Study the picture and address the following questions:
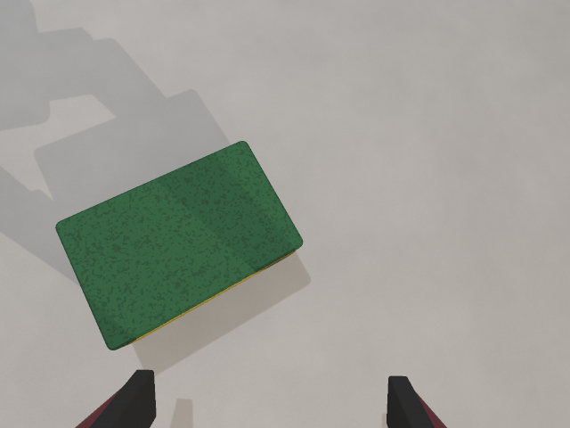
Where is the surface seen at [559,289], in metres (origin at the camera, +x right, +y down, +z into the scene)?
(0.166, 0.046, 0.193)

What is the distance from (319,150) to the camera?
7.67 inches

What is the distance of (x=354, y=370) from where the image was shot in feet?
0.544

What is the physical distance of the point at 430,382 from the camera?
0.169 m

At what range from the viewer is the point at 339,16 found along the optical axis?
8.78 inches

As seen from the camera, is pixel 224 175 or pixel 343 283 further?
pixel 343 283

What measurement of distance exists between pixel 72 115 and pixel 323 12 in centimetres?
17.4

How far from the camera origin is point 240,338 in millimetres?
162

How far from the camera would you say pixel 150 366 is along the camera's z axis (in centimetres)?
15.4

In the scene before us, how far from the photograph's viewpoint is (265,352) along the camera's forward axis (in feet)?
0.532

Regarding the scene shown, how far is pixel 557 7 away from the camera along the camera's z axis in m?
0.254

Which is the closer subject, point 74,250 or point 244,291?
point 74,250

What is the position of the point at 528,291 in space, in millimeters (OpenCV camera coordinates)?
(145, 46, 190)

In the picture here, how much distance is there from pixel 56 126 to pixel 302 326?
0.571 ft

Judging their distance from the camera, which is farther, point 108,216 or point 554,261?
point 554,261

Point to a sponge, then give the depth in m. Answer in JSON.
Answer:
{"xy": [176, 242], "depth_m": 0.138}

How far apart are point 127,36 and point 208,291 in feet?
0.552

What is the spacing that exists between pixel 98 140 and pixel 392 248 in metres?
0.178
